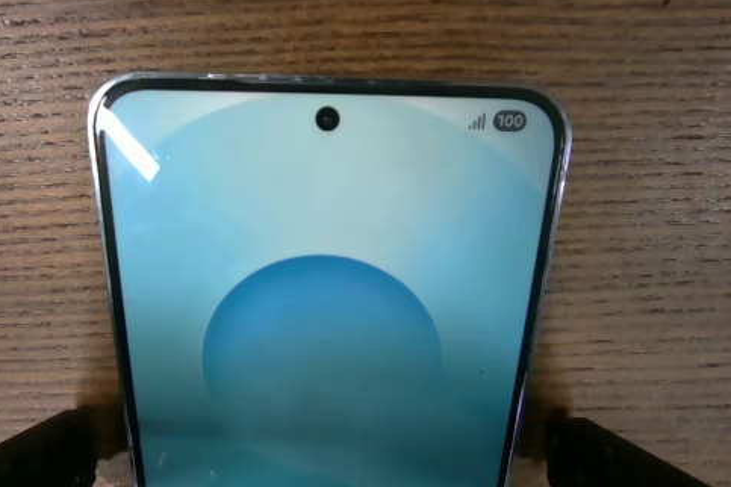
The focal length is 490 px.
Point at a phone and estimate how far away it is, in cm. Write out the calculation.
Pixel: (329, 209)
Edges: (112, 304), (538, 304)
Size in the image = 538 - 112 = 426 px
Physical size: about 7.3 cm
Depth = focal length * physical size / size in the image = 490 * 7.3 / 426 = 8.4 cm
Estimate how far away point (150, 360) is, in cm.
8.7
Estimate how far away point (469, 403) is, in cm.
9.0
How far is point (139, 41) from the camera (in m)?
0.076
